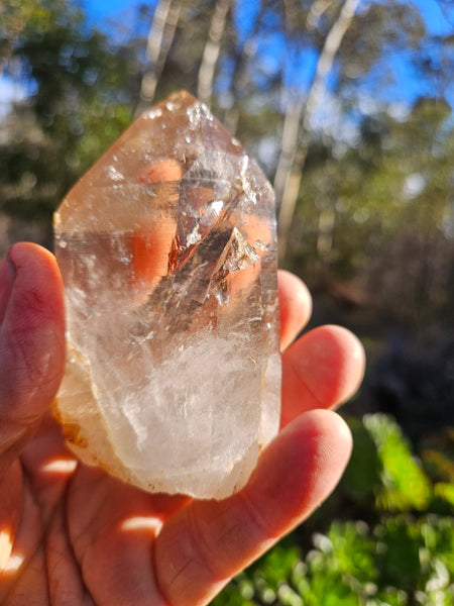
| the quartz crystal breadth (mm) | 47 |
| the quartz crystal real-world length (mm) | 90 |
